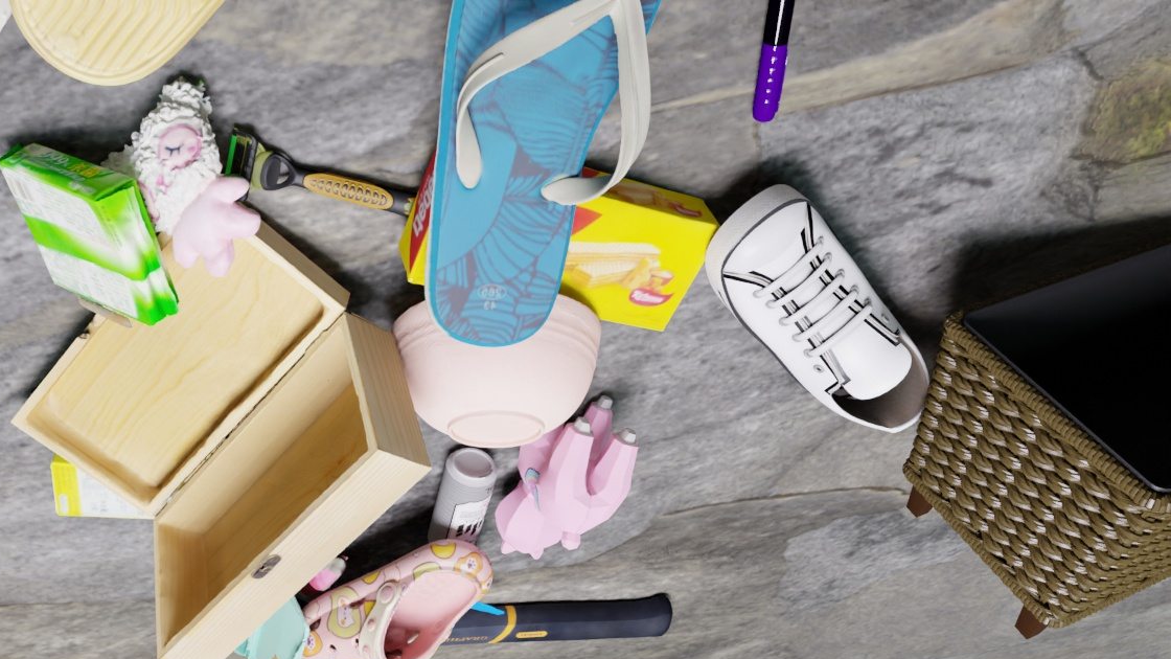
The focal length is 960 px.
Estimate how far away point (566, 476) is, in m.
0.737
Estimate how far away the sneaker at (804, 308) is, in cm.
67.9
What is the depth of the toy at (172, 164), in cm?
57.3
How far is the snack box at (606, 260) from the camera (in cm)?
64.0
